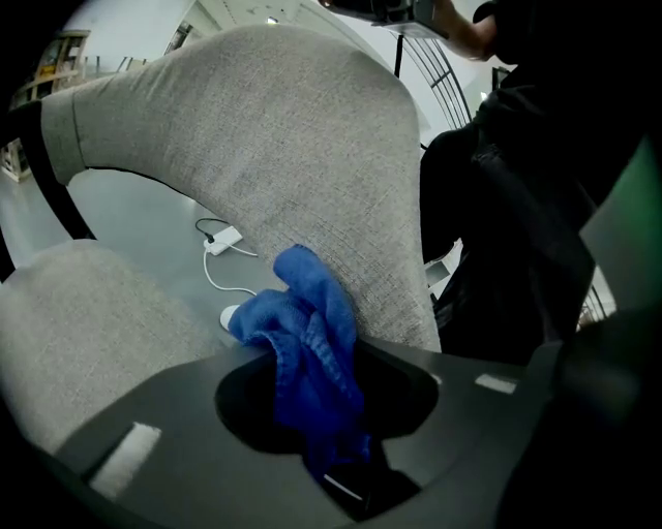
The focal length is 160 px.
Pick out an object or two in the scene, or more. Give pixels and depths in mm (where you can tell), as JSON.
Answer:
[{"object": "seat", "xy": [84, 331]}, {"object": "bunched blue cloth", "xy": [305, 325], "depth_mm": 94}]

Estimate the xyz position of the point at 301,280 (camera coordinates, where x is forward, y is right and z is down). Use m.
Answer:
(0.105, -0.017, 0.012)

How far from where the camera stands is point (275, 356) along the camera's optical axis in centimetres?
7.0

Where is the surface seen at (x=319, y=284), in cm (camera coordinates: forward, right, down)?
(10.2, -0.5, 1.4)

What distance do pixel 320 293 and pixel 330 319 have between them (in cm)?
1.8

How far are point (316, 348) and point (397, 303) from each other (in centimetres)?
7.0

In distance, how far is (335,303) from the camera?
0.096 meters

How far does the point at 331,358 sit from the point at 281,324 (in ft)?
0.122

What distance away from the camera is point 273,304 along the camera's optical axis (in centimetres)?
9.9

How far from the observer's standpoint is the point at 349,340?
0.087 metres

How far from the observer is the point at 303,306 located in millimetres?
102

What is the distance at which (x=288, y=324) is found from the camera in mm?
93

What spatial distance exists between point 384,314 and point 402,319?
0.049ft

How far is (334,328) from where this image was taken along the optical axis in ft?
0.296

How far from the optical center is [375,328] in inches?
4.49

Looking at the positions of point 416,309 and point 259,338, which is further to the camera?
point 416,309
